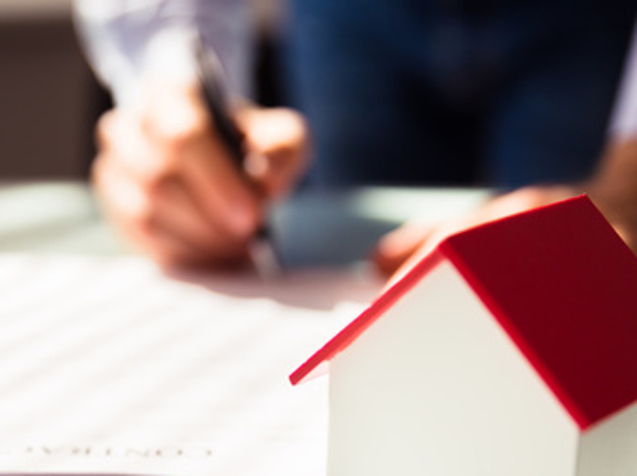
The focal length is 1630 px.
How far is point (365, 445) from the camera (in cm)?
45.6
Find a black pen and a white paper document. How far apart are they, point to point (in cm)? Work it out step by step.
Black pen: pixel (232, 148), depth ≈ 74.8 cm
White paper document: pixel (84, 378), depth ≈ 58.8 cm
Difference across the image ≈ 12.6 cm
Depth difference = 74.8 - 58.8 = 16.0 cm
Total distance = sqrt(difference across the image^2 + depth difference^2) = sqrt(12.6^2 + 16.0^2) = 20.4 cm
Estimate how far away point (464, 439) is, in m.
0.44
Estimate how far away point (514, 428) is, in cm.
43.0
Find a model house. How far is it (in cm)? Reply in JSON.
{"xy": [509, 406], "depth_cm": 42.9}
